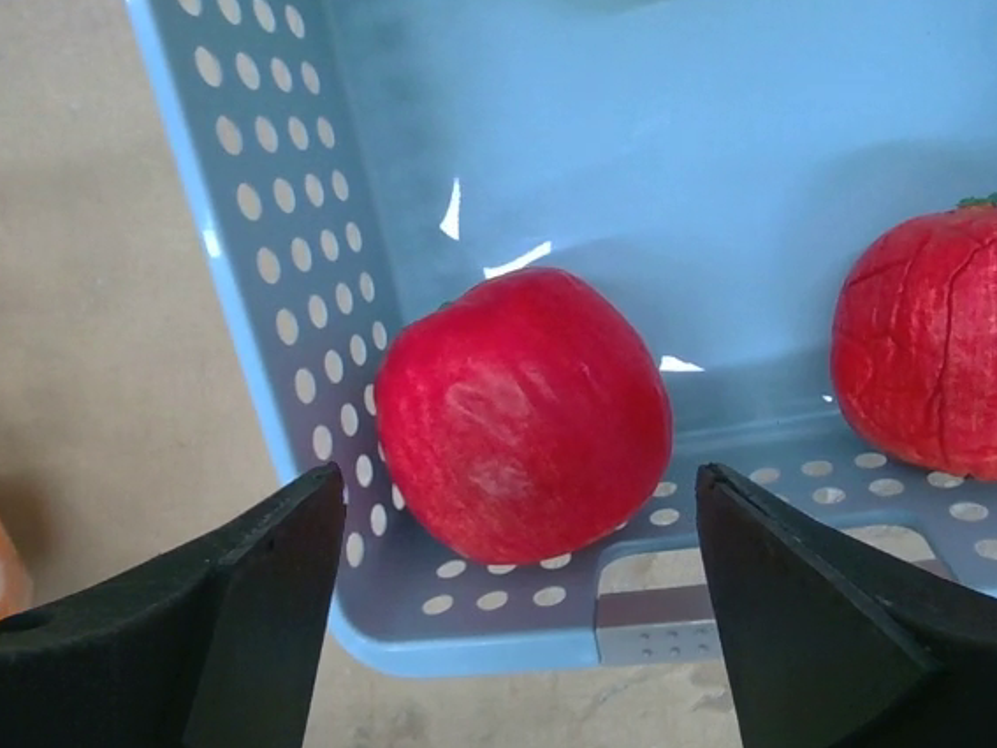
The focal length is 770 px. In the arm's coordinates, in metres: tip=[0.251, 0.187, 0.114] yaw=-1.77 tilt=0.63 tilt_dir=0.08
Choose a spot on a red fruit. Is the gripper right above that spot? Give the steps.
Red fruit: pixel (523, 402)
Going straight down, the gripper lands at: (543, 456)
Gap right in the picture ≈ -0.006 m
Gap up in the picture ≈ 0.012 m
Picture right, in the arm's axes = (cos(yaw), sin(yaw)) = (cos(-1.77), sin(-1.77)) = (-0.198, -0.980)
Picture up, in the arm's axes = (-sin(yaw), cos(yaw)) = (0.980, -0.198)
Move = gap right * picture right + gap up * picture up = -0.006 * (-0.198, -0.980) + 0.012 * (0.980, -0.198) = (0.013, 0.004) m
New position = tip + move = (0.251, 0.187) + (0.013, 0.004) = (0.264, 0.191) m
Length of the move = sqrt(0.013^2 + 0.004^2) = 0.014 m
Lined up (within 0.02 m)? 0.014 < 0.02, so yes
